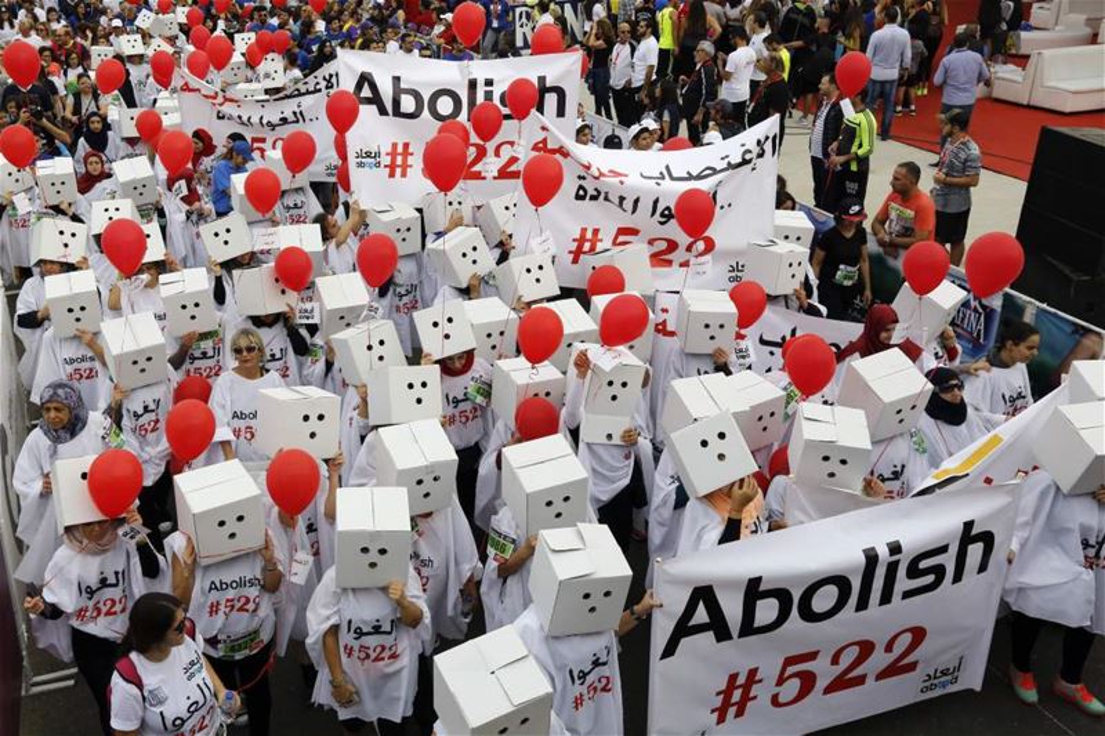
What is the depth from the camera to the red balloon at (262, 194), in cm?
860.2
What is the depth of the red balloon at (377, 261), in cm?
726.6
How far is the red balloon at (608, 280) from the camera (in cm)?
713.3
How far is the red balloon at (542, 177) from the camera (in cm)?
771.5
